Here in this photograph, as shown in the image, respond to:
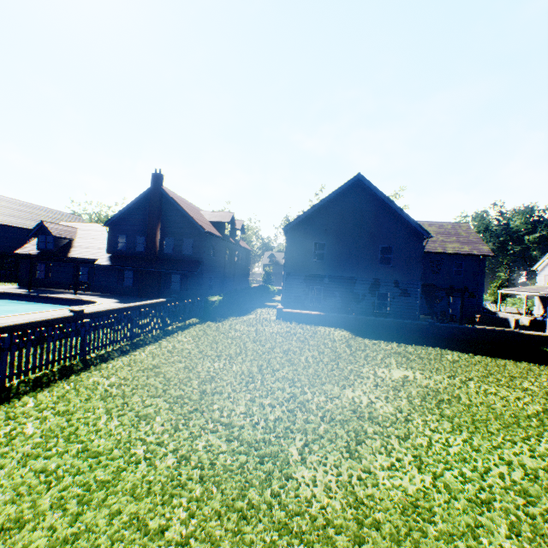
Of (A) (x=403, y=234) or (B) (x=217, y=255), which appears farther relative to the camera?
(B) (x=217, y=255)

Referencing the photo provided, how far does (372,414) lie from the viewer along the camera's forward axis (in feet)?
21.8

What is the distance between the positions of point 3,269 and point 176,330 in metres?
36.0

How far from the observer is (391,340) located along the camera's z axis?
619 inches

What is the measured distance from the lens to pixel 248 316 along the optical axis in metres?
20.6

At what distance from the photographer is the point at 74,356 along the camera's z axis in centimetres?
878

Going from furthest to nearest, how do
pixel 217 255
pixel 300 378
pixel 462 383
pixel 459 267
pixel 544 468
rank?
pixel 459 267 → pixel 217 255 → pixel 462 383 → pixel 300 378 → pixel 544 468

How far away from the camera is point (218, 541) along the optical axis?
3.30 meters

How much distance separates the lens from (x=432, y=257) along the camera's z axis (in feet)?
97.5

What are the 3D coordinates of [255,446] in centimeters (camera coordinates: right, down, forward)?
(-35, 323, 514)

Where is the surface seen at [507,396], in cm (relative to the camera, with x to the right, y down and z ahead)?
(732, 383, 859)

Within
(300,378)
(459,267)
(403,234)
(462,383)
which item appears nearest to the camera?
(300,378)

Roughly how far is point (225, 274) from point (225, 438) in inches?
1142

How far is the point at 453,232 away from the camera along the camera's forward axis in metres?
32.4

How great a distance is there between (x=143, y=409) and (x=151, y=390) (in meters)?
1.07

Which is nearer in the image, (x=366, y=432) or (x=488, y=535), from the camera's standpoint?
(x=488, y=535)

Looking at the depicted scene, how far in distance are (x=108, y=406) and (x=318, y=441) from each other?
15.5 feet

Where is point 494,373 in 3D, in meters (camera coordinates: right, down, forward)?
(8.69, 3.93, 10.80)

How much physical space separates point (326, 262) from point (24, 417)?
1868 centimetres

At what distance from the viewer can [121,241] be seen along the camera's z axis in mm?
29438

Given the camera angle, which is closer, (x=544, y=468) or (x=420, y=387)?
(x=544, y=468)

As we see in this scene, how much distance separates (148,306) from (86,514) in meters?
15.6

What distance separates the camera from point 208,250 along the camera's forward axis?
2766 centimetres
